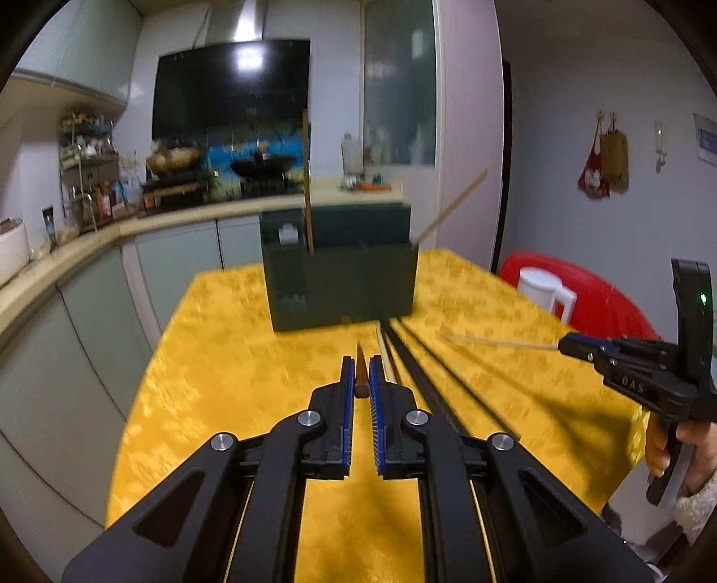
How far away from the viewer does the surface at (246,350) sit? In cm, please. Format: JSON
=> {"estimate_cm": 33.9}
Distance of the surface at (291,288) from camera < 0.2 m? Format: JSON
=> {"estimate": false}
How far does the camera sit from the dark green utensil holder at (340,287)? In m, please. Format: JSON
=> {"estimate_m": 0.366}
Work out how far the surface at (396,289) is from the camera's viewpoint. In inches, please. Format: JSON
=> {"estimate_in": 15.4}
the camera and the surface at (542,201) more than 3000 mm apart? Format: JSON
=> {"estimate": false}
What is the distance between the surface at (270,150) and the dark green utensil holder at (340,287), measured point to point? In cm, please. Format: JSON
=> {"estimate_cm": 132.9}
